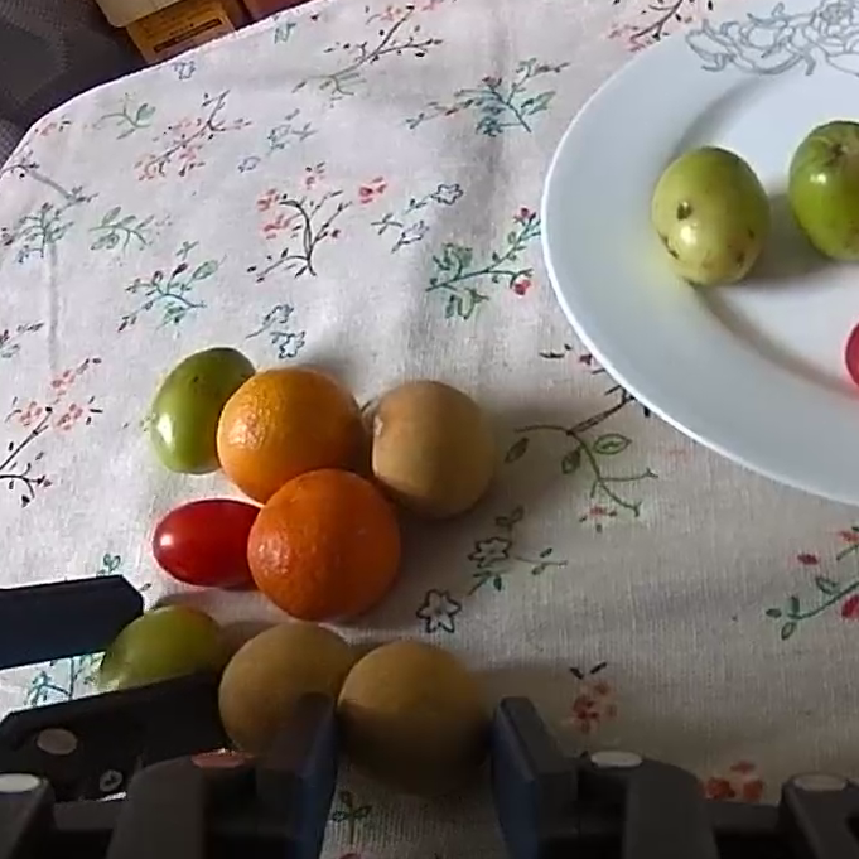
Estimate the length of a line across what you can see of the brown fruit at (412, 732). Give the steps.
Actual span ≈ 2.3 cm
Edges: (412, 642), (412, 791)
Span in the image = 791 − 642 = 149 px
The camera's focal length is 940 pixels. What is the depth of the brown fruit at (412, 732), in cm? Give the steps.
Distance from the camera = focal length × actual span / span in the image = 940 × 2.3 / 149 = 14.5 cm
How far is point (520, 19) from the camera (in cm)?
31.3
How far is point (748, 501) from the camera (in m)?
0.180
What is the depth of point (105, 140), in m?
0.395
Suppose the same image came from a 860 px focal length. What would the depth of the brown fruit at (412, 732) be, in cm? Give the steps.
Distance from the camera = focal length × actual span / span in the image = 860 × 2.3 / 149 = 13.3 cm
